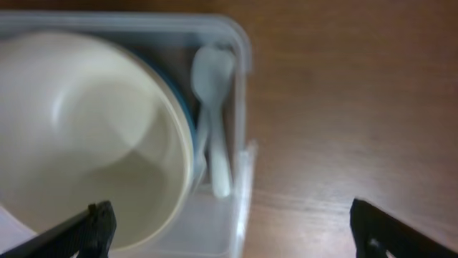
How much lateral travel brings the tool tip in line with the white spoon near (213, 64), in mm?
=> left: 13 mm
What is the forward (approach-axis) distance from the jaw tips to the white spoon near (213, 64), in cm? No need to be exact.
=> roughly 15 cm
